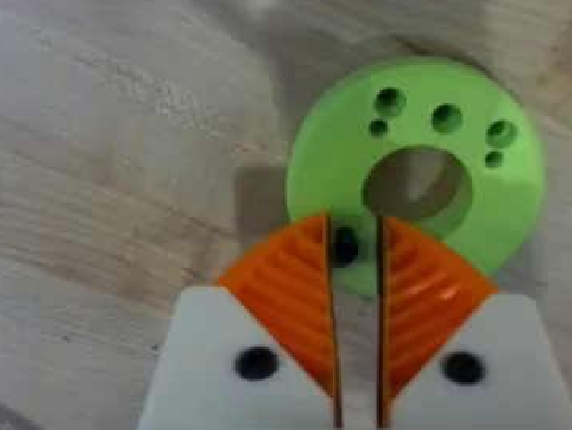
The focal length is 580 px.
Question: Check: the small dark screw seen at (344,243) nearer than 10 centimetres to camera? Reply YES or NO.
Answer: NO

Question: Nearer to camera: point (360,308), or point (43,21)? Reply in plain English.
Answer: The nearer one is point (43,21).

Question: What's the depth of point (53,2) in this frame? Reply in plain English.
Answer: Its depth is about 19.0 centimetres.

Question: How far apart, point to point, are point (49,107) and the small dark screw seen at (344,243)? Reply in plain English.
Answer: About 11.0 centimetres, straight-line.

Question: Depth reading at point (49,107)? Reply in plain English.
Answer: Somewhere near 20.6 centimetres.

